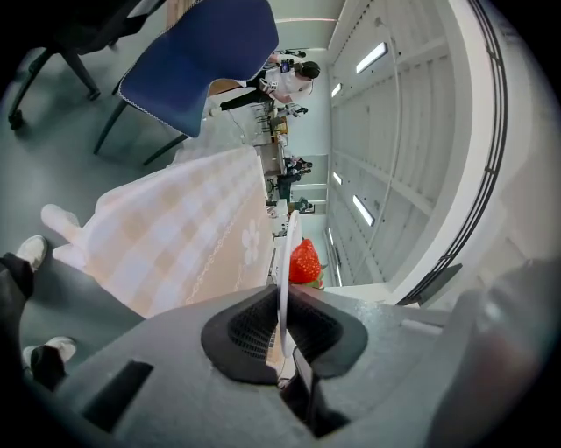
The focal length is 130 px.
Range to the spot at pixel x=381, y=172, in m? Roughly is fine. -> 2.16 m
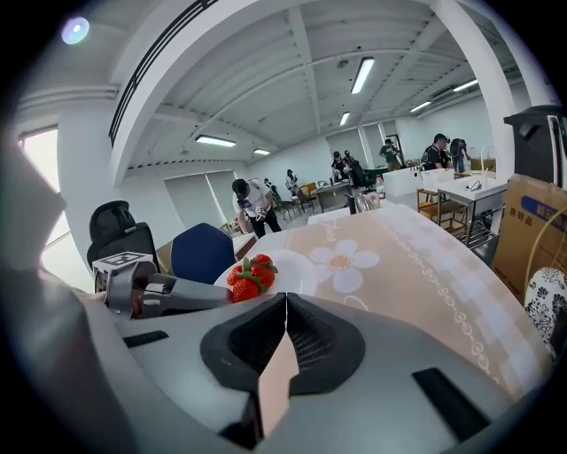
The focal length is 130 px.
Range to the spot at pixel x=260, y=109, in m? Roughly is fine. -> 2.39 m
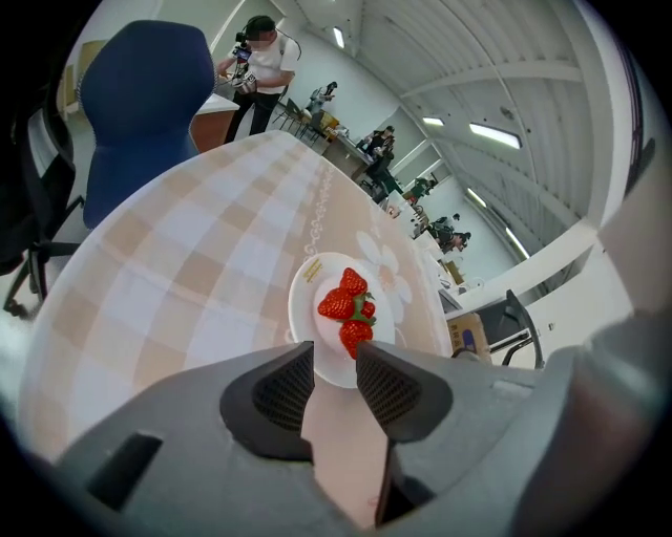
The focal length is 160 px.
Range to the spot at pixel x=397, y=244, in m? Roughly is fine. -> 0.41 m
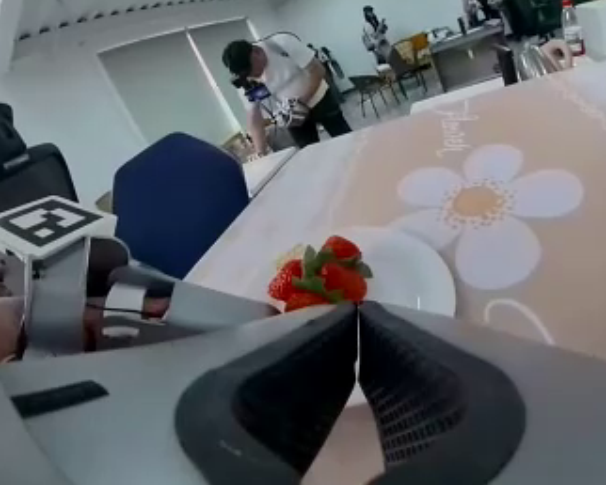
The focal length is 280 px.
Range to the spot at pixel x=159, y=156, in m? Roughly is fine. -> 0.87 m
